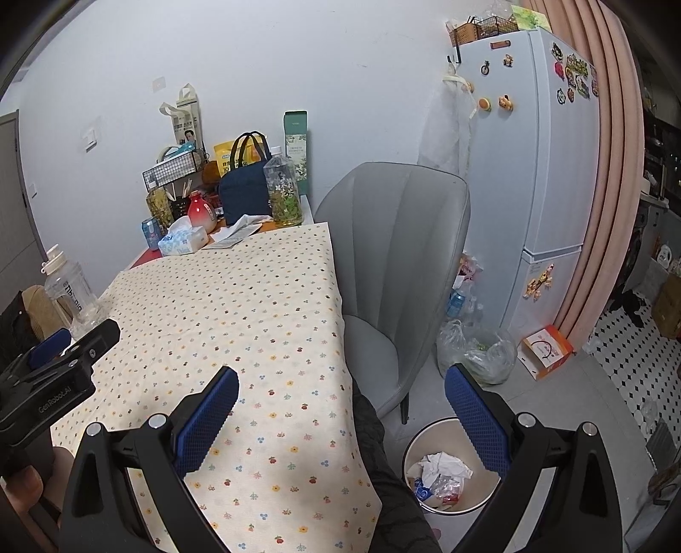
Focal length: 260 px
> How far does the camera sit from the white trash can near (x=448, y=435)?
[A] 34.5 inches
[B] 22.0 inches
B
